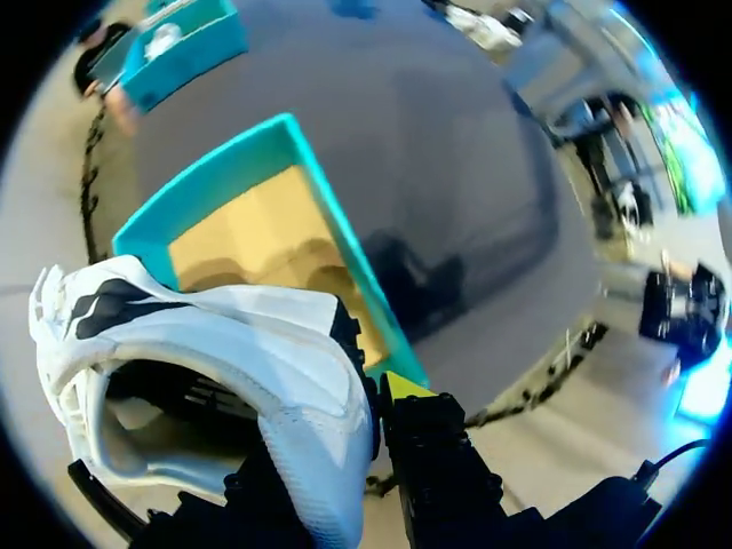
[request] Distance of the surface at (342, 72) from the lens? I need it in centimeters.
[reply] Approximately 36.7 cm
[request] How far off is the surface at (430, 153) from the surface at (285, 205)? I need it in centimeters.
[reply] Approximately 27.7 cm
[request] Range to the surface at (430, 153)? I need it in centimeters.
[reply] Approximately 39.5 cm
[request] So how far away from us is the surface at (285, 205) in this picture? I need it in centimeters.
[reply] Approximately 36.0 cm
